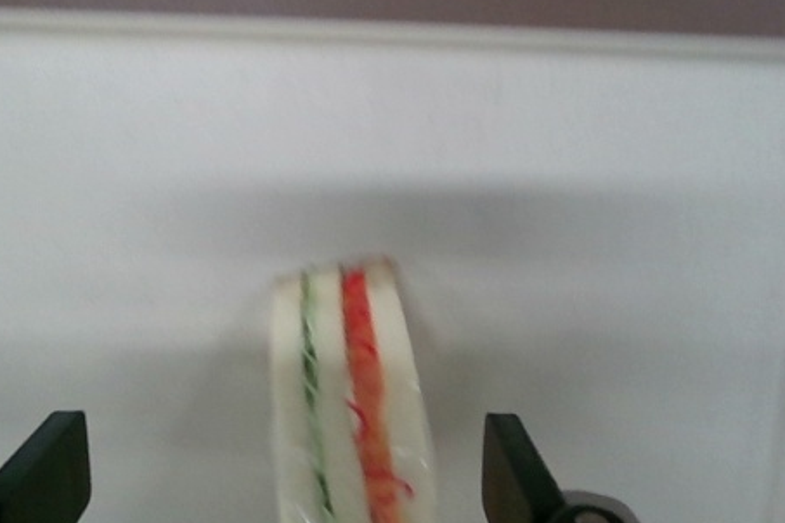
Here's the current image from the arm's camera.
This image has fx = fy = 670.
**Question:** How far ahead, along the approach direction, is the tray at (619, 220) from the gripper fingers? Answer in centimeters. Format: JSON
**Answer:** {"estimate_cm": 11.0}

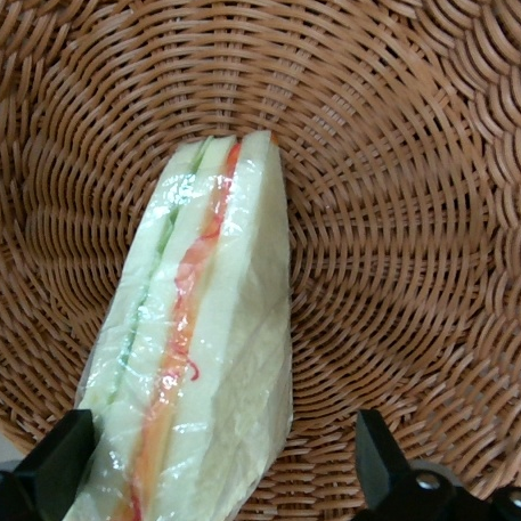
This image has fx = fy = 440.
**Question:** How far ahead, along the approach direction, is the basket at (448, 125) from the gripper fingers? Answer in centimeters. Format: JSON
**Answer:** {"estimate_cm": 1.8}

